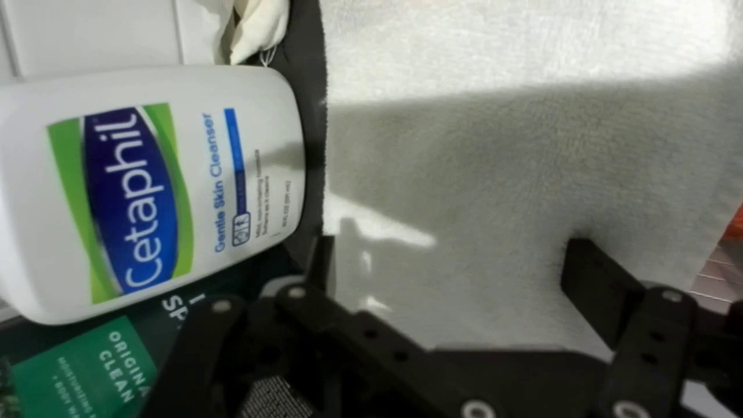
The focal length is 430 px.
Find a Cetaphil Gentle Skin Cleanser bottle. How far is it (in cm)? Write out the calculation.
Location: (153, 154)
Endpoints: (140, 69), (157, 293)
Size in pixels = sqrt((157 - 140)**2 + (293 - 69)**2) = 225 px
Actual size ~ 9.7 cm
Depth = focal length * actual size / size in pixels = 430 * 9.7 / 225 = 18.5 cm
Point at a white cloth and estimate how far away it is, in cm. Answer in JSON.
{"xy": [535, 116], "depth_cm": 15.3}
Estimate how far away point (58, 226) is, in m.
0.149
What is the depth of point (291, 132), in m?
0.227
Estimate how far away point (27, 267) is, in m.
0.146
